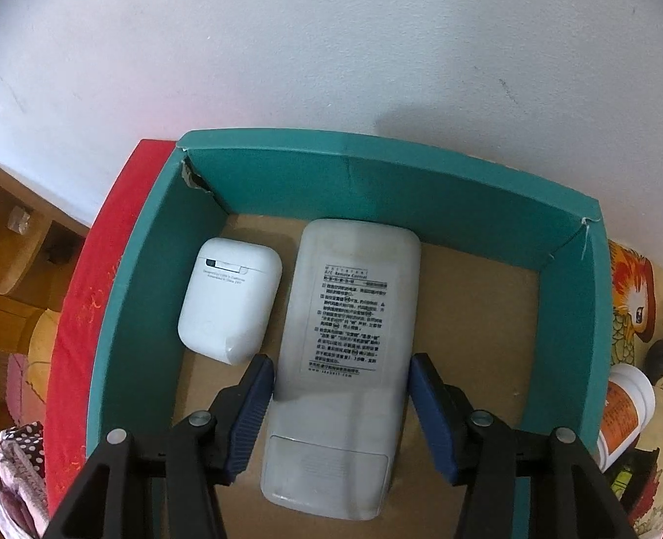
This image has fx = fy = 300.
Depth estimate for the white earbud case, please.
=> about 11.2 cm
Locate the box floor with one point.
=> [480, 321]
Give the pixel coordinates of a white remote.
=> [347, 345]
